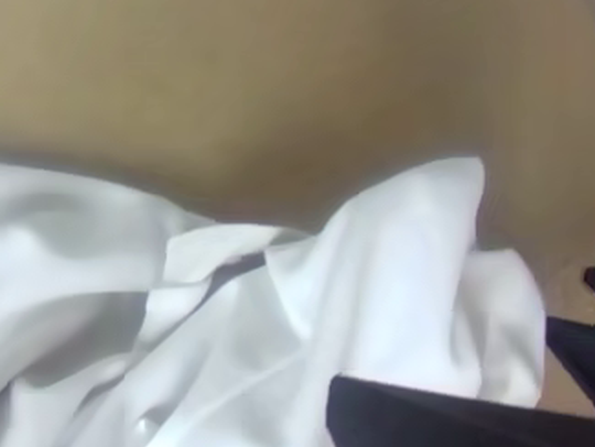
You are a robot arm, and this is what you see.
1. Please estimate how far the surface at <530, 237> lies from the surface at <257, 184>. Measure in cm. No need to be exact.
Roughly 19 centimetres.
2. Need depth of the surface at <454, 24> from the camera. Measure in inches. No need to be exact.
Somewhere near 18 inches.
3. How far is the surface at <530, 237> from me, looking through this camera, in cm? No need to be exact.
Around 39 centimetres.
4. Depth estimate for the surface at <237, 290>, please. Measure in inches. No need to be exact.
It's about 10 inches away.
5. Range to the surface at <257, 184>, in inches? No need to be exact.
That's 12 inches.
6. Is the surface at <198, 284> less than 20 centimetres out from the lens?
no
